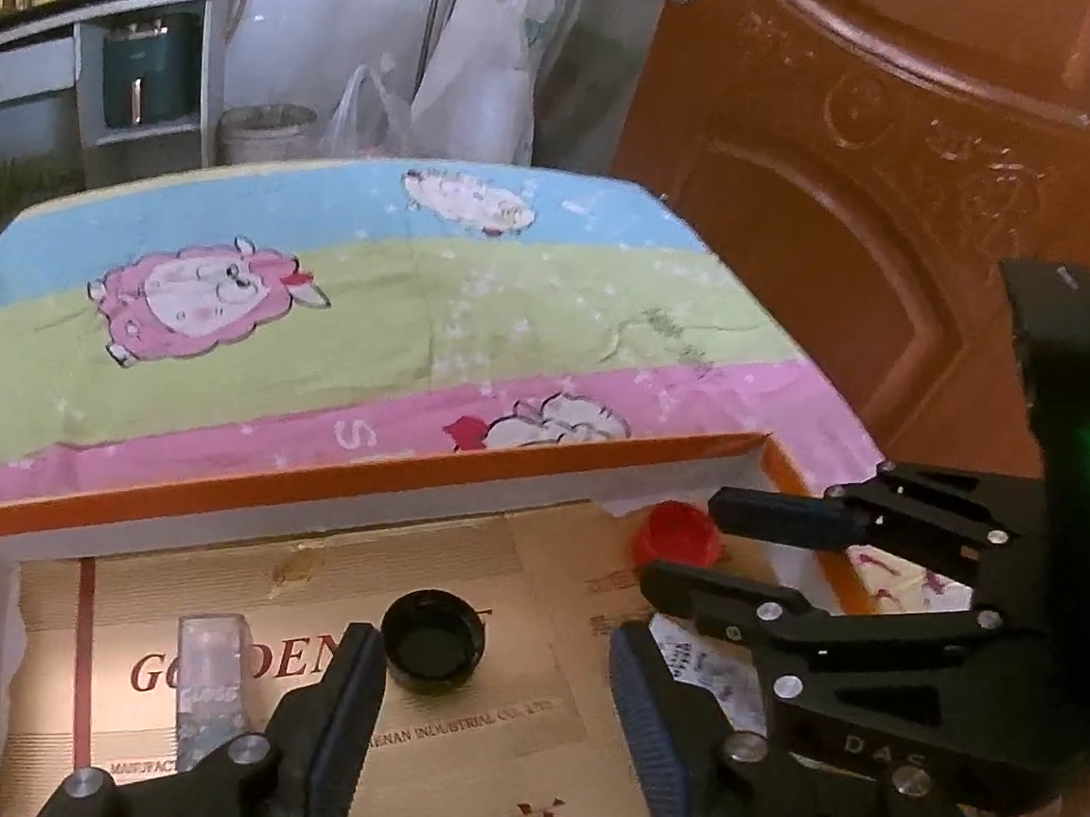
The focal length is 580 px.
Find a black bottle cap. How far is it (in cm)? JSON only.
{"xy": [434, 655], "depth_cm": 16.1}
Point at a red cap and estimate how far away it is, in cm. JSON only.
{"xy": [674, 530], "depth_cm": 20.6}
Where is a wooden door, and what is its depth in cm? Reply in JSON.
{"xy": [934, 110], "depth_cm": 36.0}
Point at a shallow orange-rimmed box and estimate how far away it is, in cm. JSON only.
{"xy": [357, 483], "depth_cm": 17.4}
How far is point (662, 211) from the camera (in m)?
0.448
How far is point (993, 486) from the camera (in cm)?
14.8
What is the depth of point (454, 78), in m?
1.061
